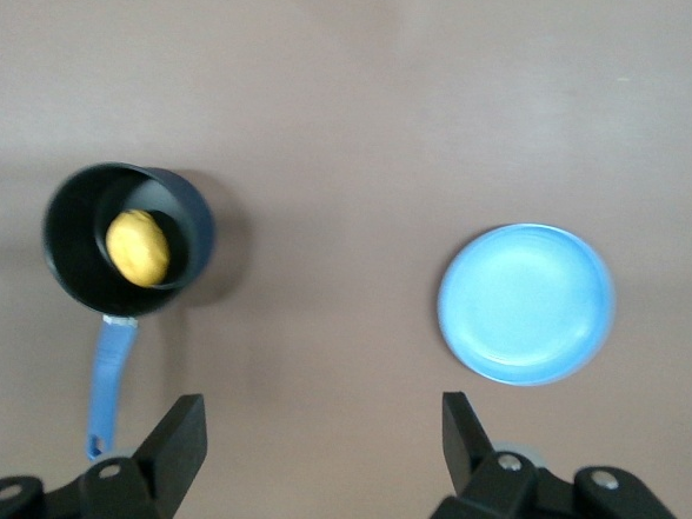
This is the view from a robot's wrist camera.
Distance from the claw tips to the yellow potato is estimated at 43.7cm.
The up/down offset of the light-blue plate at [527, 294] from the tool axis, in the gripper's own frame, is 5.3cm down.
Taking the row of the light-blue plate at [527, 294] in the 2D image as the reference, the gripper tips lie below it.
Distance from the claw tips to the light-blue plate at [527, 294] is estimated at 44.5cm.
